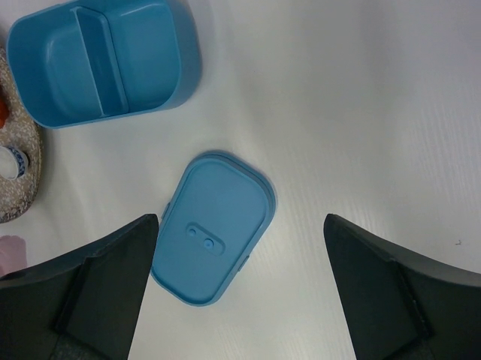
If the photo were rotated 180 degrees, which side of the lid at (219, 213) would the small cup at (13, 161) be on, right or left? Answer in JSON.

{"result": "right"}

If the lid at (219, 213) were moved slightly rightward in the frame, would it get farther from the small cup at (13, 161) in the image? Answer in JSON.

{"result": "yes"}

